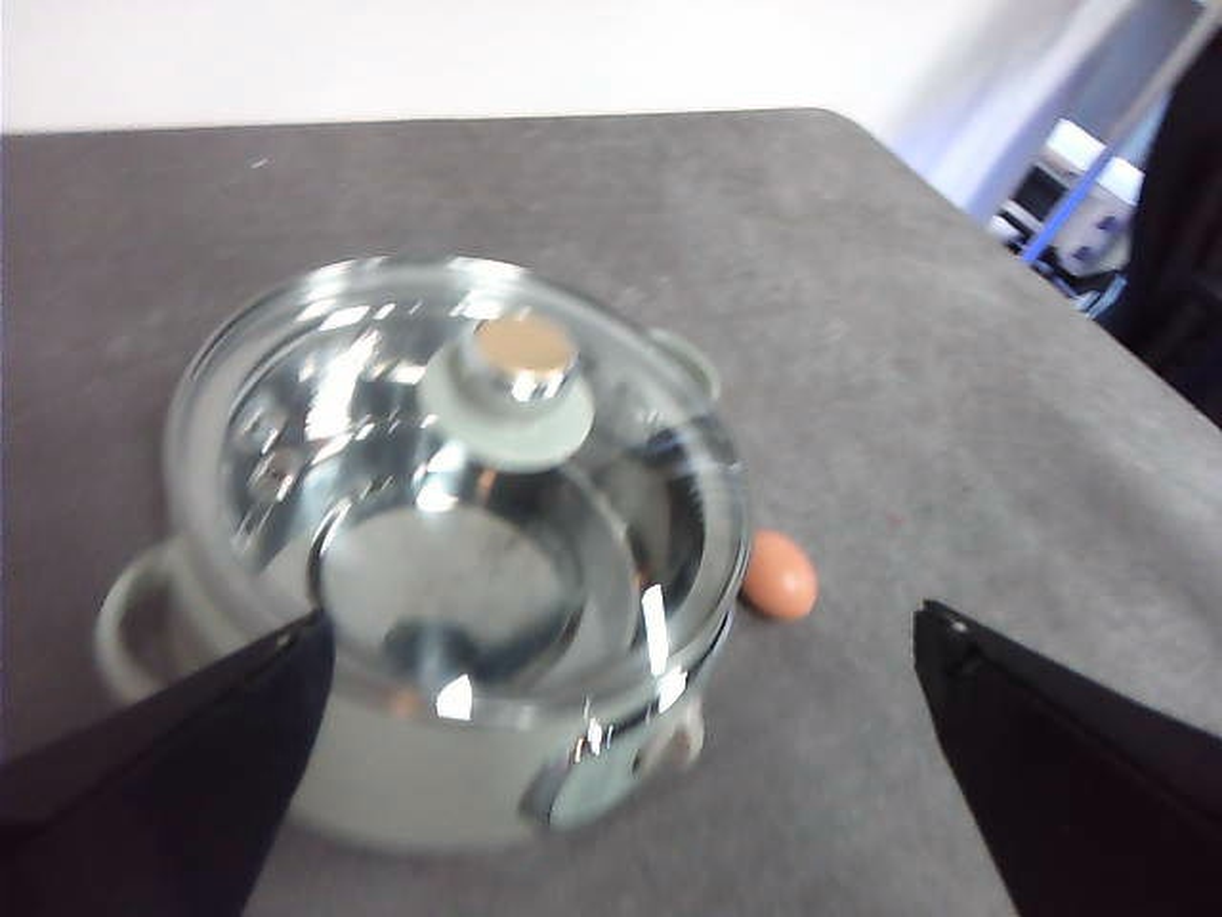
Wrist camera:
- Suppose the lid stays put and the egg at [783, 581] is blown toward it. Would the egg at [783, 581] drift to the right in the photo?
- No.
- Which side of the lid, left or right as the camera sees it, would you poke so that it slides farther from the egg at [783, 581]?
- Right.
